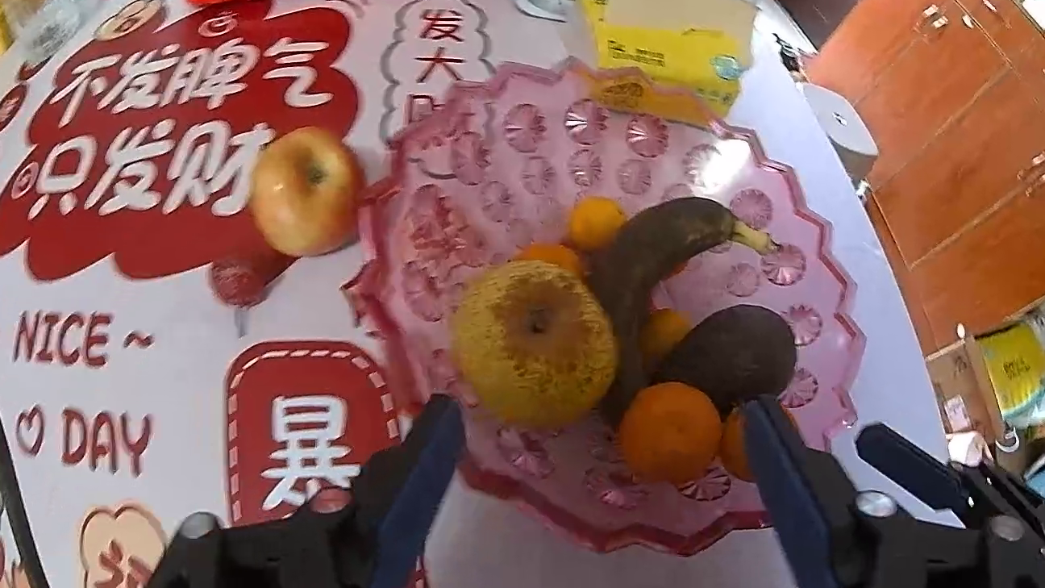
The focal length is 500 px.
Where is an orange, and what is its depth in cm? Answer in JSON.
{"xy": [669, 434], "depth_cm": 20.0}
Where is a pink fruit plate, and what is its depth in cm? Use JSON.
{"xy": [485, 175], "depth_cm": 26.8}
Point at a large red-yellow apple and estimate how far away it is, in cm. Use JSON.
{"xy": [306, 182], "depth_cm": 20.8}
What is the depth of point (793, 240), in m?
0.308
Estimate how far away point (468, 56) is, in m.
0.362
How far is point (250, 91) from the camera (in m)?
0.275
